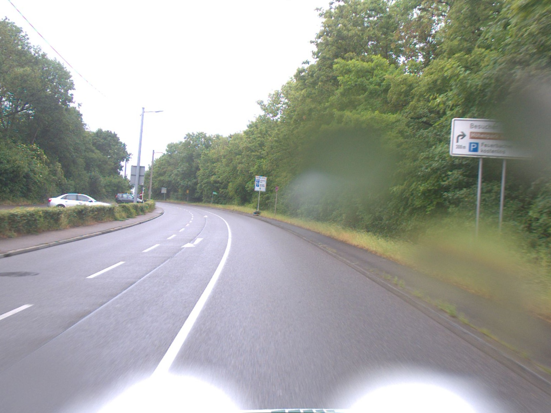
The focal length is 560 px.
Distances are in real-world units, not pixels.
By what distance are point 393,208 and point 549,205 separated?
911 centimetres

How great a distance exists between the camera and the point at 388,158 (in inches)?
919

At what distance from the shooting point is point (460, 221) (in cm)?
1808

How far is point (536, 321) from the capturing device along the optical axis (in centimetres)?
709

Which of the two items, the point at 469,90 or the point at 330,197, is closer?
the point at 469,90

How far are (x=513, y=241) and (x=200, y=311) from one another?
950cm

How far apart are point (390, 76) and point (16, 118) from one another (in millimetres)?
59546

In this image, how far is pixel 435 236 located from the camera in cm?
1879

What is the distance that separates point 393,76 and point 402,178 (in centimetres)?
397

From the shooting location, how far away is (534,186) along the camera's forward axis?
15.6m

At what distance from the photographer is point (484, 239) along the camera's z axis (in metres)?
15.8

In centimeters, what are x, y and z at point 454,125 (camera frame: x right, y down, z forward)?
(502, -218, 1551)

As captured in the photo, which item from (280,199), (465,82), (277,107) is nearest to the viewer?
(465,82)

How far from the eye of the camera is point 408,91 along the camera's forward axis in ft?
71.5

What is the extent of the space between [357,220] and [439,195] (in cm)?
1455

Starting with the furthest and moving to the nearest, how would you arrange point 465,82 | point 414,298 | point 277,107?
point 277,107
point 465,82
point 414,298

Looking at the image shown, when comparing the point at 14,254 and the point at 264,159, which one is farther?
the point at 264,159

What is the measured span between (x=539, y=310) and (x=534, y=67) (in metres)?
6.44

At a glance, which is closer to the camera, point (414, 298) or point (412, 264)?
point (414, 298)

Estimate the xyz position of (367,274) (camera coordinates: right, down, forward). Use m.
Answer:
(2.03, 1.42, 12.19)

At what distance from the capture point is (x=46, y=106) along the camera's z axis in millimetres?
69016

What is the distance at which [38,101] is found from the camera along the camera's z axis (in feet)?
224

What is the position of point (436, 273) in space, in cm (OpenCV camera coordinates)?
(345, 136, 1181)
